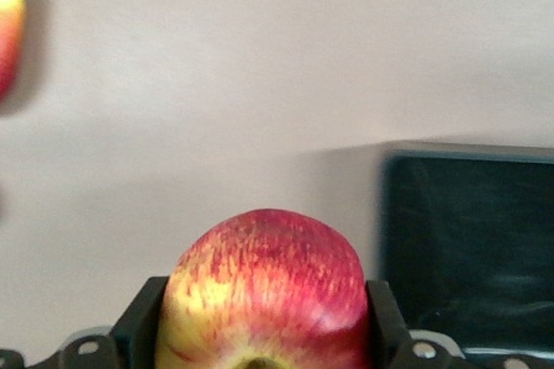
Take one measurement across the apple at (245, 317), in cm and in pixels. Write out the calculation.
True span ≈ 6.0 cm
Edges: (161, 317), (368, 317)
Span in pixels = 368 − 161 = 207 px
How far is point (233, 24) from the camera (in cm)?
38.6
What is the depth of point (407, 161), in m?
0.385
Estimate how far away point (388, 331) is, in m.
0.125
